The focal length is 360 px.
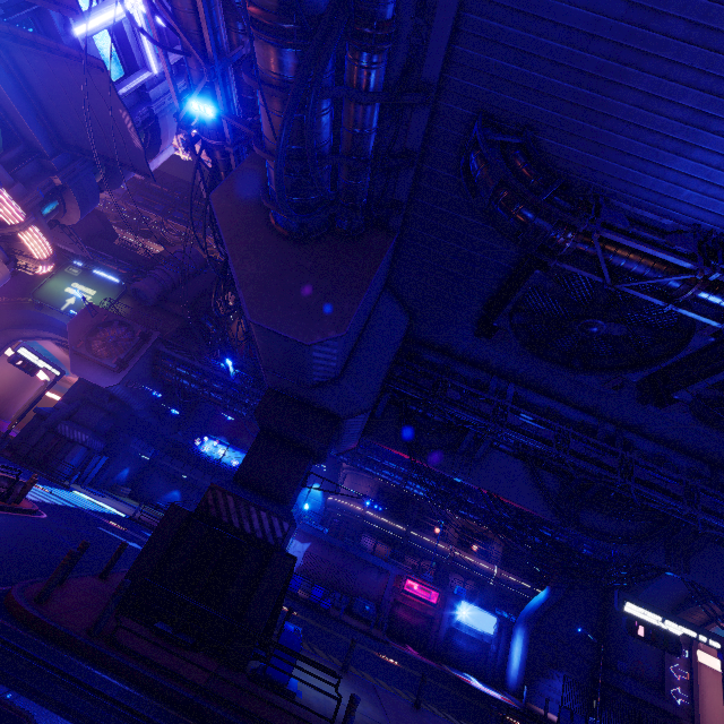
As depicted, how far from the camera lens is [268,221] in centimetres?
1116

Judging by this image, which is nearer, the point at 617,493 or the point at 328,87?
the point at 328,87

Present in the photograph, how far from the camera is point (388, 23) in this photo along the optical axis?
22.3 feet

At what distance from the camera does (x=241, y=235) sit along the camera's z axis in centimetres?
1077

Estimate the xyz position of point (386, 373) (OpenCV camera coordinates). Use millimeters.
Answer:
(944, 461, 14055)

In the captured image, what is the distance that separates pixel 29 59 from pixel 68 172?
407cm

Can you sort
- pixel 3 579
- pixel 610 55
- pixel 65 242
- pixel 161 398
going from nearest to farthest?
1. pixel 610 55
2. pixel 3 579
3. pixel 65 242
4. pixel 161 398

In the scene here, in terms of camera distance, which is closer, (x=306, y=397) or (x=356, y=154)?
(x=356, y=154)

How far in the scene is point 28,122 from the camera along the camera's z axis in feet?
44.2

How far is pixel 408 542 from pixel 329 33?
40871 mm

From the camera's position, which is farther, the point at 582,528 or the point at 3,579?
the point at 582,528

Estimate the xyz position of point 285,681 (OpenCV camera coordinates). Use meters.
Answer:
(-1.95, 8.17, 9.26)

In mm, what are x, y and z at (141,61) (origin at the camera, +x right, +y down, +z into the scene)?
(-10057, -13729, 16547)

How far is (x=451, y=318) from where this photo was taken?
1450cm

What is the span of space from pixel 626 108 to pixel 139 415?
43.0m

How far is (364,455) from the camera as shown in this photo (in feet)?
100

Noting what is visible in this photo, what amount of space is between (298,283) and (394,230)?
3698 mm

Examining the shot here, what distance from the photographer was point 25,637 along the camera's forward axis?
6.82 m

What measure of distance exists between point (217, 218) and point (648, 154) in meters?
11.0

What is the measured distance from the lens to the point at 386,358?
1412 centimetres

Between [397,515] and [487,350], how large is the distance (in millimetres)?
30617

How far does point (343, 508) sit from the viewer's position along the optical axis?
3956cm

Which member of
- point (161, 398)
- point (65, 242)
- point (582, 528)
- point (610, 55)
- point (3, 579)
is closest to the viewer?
point (610, 55)
